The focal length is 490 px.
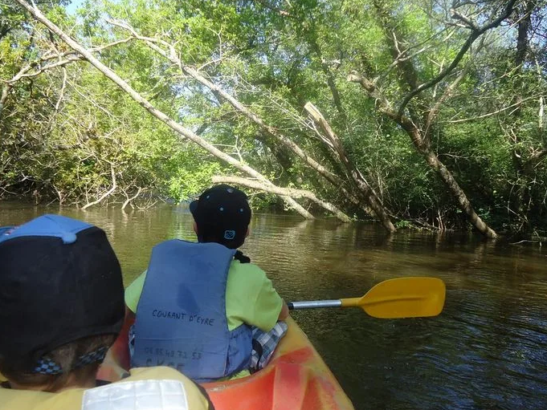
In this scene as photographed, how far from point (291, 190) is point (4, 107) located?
7.92 m

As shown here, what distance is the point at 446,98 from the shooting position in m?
10.0

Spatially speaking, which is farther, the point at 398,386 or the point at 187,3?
the point at 187,3

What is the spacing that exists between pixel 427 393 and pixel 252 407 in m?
1.87

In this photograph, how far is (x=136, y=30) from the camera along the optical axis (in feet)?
42.3

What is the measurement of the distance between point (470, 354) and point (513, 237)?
8.97 m

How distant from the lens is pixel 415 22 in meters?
11.6

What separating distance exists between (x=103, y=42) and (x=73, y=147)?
124 inches

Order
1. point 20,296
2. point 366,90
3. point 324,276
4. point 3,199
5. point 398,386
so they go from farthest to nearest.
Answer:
point 3,199, point 366,90, point 324,276, point 398,386, point 20,296

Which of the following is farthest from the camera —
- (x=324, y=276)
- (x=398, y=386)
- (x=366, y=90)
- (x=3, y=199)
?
(x=3, y=199)

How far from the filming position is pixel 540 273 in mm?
6976

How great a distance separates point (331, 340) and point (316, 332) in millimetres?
210

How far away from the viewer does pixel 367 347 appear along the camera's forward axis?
380 centimetres

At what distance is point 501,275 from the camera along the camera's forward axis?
671 centimetres

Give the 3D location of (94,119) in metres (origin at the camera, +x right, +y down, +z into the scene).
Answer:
(-4.97, -2.36, 13.44)

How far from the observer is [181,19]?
11.0 meters

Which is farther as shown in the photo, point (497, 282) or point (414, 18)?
point (414, 18)

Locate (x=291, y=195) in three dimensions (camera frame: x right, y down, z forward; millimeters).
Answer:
(498, -260, 13101)

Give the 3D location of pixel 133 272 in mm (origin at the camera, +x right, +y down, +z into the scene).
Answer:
(-1636, 790, 5672)

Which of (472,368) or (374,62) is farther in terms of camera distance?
(374,62)

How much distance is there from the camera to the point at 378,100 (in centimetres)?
1076

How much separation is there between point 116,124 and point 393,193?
8.08 m

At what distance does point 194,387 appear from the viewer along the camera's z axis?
0.78 meters
